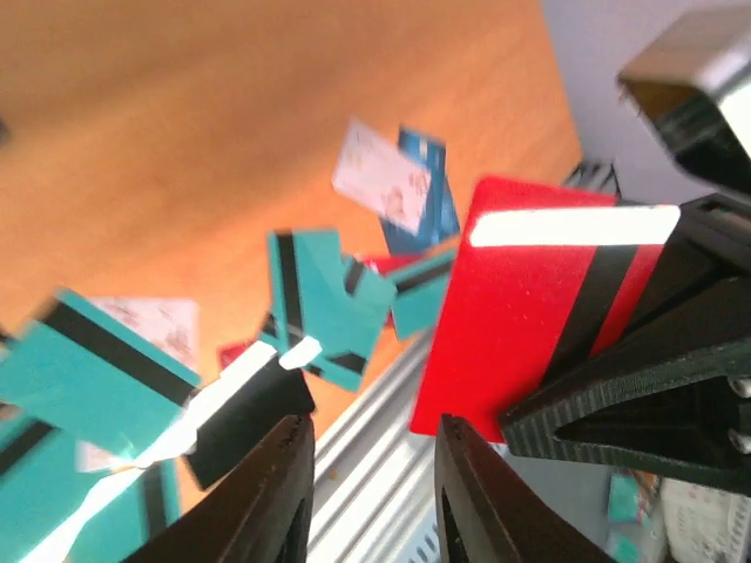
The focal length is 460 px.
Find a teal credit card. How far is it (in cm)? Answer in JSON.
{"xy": [79, 372], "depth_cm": 22.1}
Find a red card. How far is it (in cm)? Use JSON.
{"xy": [528, 310], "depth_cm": 12.7}
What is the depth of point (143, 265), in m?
0.24
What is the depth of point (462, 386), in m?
0.14
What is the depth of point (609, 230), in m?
0.12
